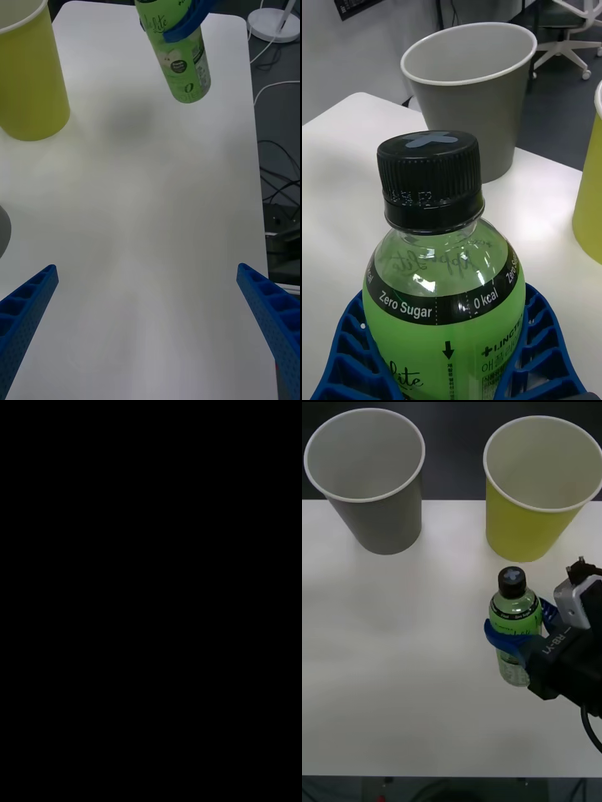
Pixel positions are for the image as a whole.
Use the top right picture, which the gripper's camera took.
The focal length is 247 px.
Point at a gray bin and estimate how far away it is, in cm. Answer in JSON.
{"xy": [474, 88], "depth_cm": 31.8}
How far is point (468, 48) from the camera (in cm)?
45.7
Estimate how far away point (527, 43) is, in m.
0.387
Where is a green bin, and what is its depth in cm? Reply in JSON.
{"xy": [591, 180], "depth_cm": 31.2}
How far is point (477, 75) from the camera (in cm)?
49.3
